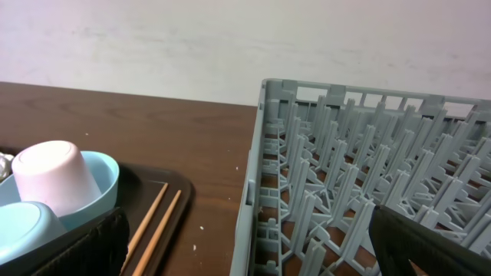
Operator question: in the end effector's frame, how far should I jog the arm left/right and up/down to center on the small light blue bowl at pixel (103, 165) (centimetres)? left 17.7 centimetres; down 9.1 centimetres
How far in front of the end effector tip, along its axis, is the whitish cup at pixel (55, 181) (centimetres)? about 13.0 centimetres
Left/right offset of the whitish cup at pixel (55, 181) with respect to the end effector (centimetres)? left 18.6 centimetres
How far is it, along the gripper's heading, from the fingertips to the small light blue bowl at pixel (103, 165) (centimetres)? about 19.4 centimetres
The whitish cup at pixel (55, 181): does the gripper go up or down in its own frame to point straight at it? down
